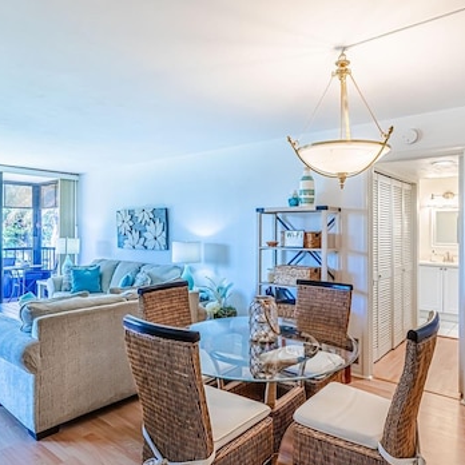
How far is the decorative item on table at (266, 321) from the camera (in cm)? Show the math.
Edge pixels: (263, 295), (265, 342)
True size ≈ 28.4 cm
Size in the image = sqrt((265 - 263)^2 + (342 - 295)^2) = 47 px
Focal length ≈ 380 px
Depth = focal length * true size / size in the image = 380 * 28.4 / 47 = 229.6 cm
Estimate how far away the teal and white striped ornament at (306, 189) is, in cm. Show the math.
Edge pixels: (306, 167), (306, 206)
True size ≈ 36.8 cm
Size in the image = 206 - 167 = 39 px
Depth = focal length * true size / size in the image = 380 * 36.8 / 39 = 358.6 cm
